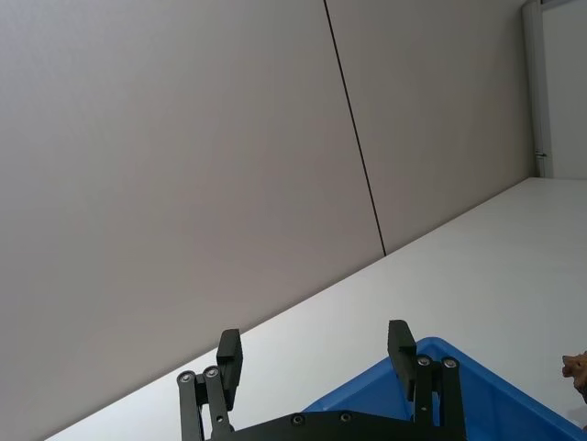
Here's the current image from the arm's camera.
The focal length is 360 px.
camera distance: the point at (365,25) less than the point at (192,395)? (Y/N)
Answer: N.
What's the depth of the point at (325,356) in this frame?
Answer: About 453 millimetres from the camera.
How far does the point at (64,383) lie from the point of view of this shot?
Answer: Somewhere near 442 millimetres.
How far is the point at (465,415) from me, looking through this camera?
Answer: Maybe 310 millimetres.
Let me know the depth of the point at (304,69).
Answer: That's 538 millimetres.
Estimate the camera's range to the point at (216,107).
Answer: Somewhere near 488 millimetres.
